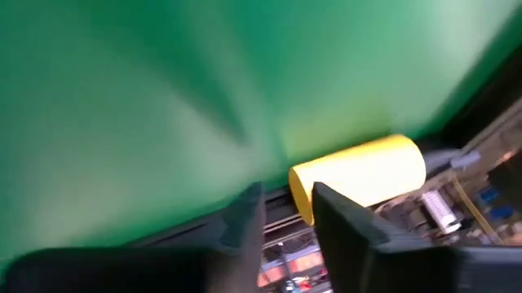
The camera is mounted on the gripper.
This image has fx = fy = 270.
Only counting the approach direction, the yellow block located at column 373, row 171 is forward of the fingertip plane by 1 inch.
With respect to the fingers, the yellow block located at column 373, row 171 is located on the right.
